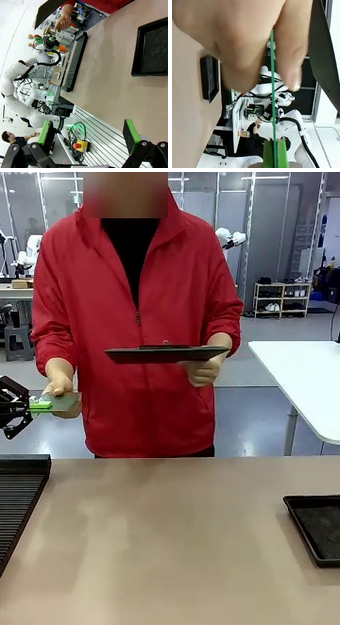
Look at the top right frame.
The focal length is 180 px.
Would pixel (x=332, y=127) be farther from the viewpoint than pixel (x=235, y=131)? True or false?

True

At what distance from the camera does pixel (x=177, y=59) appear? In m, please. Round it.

0.5

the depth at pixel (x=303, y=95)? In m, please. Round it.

5.2

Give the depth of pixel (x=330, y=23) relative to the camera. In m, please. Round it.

4.2

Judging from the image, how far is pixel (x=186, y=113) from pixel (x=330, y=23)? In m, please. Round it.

4.5

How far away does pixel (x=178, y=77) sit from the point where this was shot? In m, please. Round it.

0.5

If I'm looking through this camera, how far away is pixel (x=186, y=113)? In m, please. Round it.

0.5

